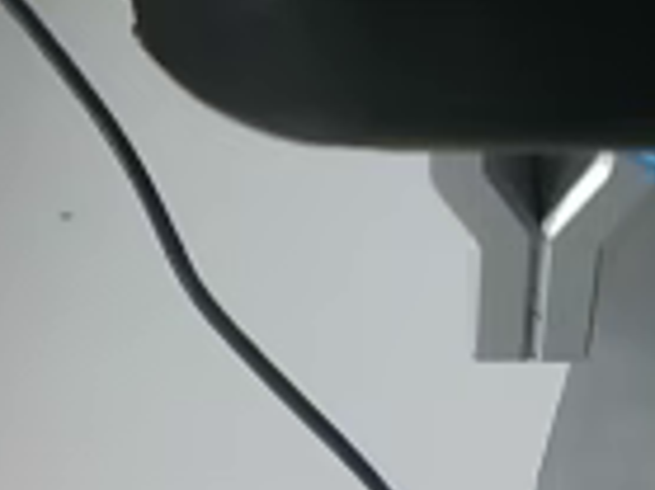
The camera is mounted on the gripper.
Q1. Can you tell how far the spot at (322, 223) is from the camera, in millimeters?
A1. It's about 1317 mm away.

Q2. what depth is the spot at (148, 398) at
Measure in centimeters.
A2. 130.1 cm, roughly.

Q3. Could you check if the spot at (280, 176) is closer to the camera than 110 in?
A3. Yes.

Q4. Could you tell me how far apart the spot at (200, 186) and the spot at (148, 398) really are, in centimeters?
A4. 22.5 cm or so.

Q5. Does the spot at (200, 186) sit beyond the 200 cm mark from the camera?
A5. No.

